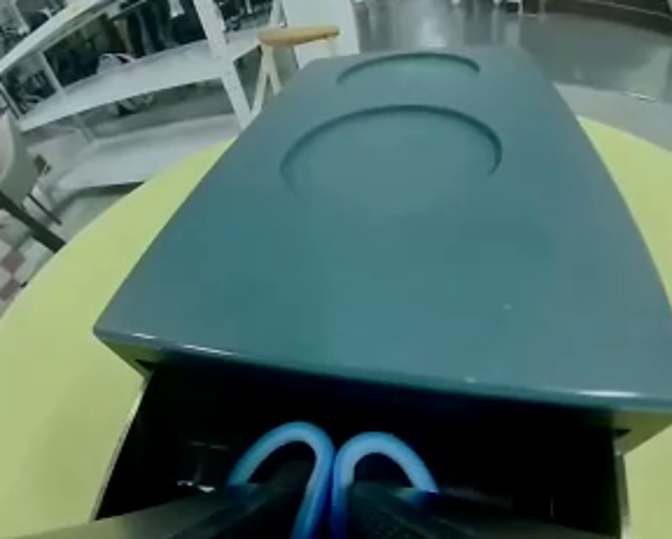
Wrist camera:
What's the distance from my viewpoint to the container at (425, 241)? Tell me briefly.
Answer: 88 mm.
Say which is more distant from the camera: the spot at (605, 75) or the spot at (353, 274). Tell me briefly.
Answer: My answer is the spot at (605, 75).
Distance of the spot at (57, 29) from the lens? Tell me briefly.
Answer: Close to 1125 mm.
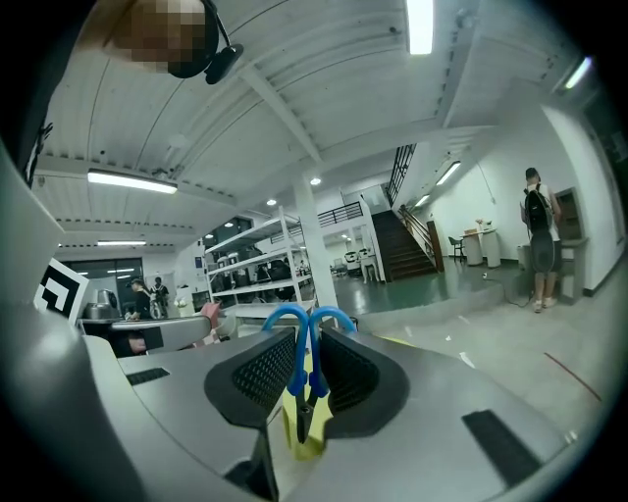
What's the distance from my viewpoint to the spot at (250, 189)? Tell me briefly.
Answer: 2572 mm.
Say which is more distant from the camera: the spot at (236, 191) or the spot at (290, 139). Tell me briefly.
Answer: My answer is the spot at (236, 191).
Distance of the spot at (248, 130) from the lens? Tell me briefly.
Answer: Close to 1393 mm.
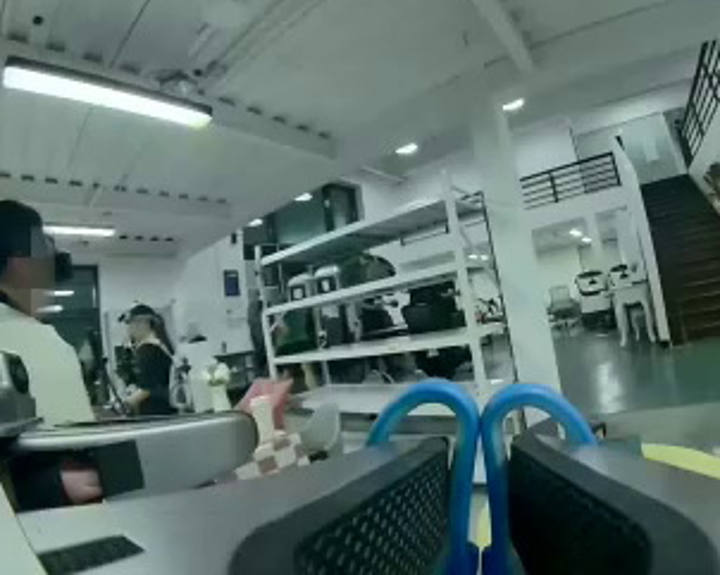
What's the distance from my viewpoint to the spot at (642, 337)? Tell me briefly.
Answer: 3461 mm.
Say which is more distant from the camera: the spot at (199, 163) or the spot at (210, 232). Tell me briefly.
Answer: My answer is the spot at (210, 232).
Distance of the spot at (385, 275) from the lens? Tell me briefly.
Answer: Close to 2645 mm.
